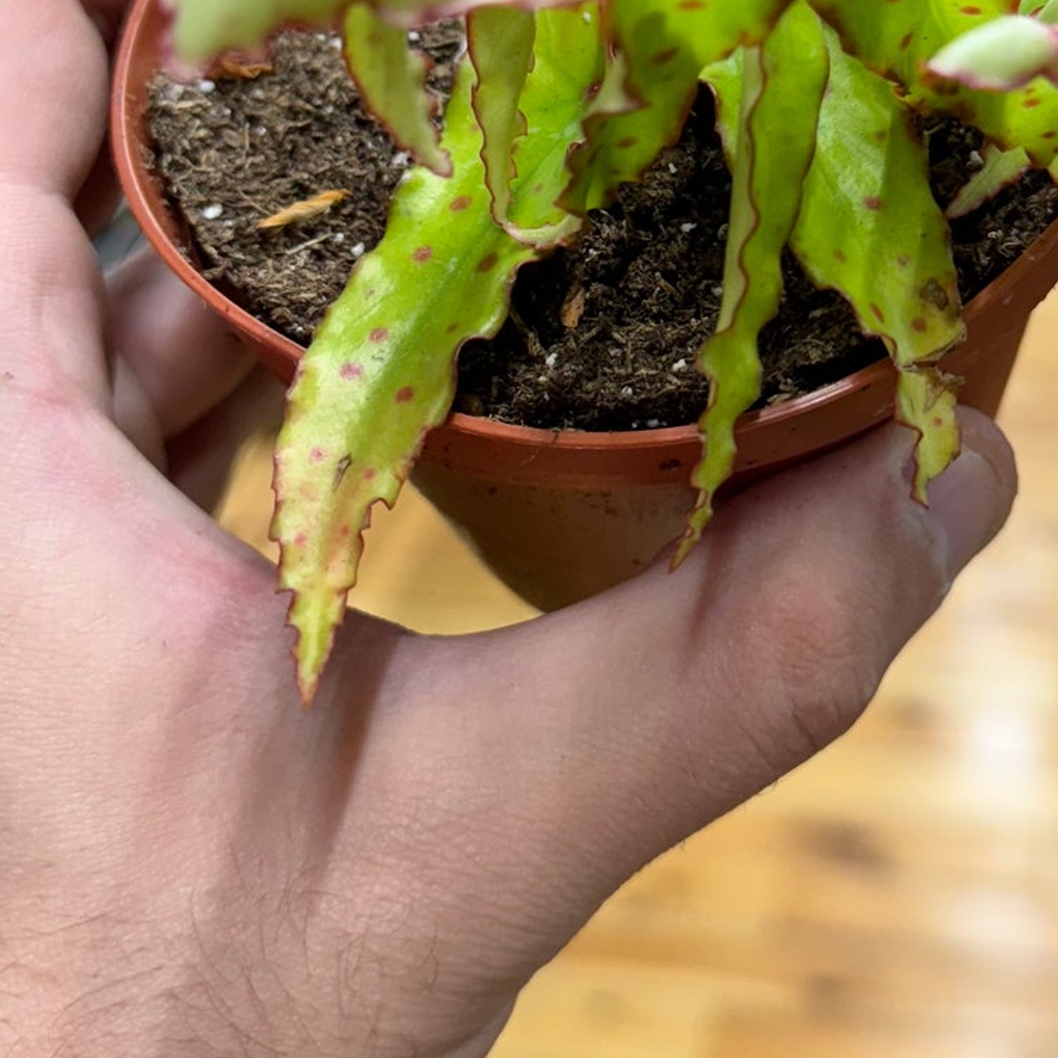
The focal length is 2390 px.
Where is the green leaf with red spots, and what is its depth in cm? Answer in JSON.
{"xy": [411, 327], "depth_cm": 22.6}
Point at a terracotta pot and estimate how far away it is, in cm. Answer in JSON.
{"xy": [574, 477], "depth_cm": 23.8}
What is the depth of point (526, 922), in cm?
25.8
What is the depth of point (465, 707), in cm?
25.5
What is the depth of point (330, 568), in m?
0.215
